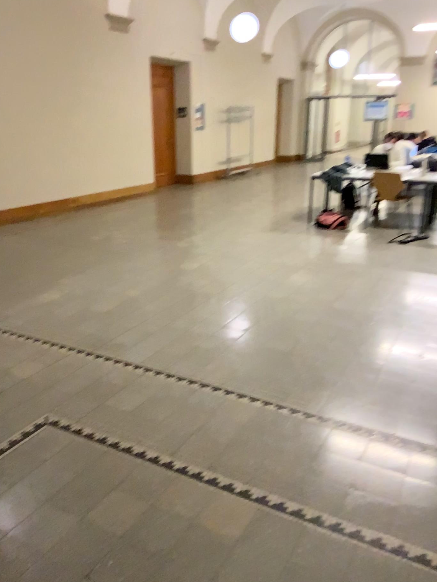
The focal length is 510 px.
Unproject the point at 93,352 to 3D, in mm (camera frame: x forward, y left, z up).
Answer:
(3540, 876, -430)

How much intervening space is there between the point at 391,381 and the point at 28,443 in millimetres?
2146

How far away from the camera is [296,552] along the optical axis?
1934 millimetres

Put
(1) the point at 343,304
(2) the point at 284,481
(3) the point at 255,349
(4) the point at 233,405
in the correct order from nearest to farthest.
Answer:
1. (2) the point at 284,481
2. (4) the point at 233,405
3. (3) the point at 255,349
4. (1) the point at 343,304

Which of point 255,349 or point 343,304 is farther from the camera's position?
point 343,304

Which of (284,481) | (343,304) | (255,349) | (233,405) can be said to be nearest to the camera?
(284,481)

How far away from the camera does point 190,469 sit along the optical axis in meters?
2.37

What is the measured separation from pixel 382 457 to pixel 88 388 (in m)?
1.70

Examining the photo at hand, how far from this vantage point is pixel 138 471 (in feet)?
7.74

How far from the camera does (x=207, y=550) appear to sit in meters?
1.94

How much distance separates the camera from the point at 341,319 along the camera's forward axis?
13.7ft

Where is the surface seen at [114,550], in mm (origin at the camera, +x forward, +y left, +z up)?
(1932, 392, -981)

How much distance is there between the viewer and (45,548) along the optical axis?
6.36 ft

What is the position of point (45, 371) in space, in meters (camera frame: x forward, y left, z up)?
(3.28, 1.12, -0.52)

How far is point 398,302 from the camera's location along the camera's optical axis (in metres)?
4.53

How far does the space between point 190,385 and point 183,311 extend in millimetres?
1238

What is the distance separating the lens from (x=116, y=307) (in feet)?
14.4

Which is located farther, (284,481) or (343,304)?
(343,304)

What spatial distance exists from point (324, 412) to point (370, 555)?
3.24 ft

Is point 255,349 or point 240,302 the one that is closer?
point 255,349

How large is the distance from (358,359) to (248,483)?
150 centimetres

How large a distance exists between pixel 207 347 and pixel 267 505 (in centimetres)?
158

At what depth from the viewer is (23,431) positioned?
2642 mm
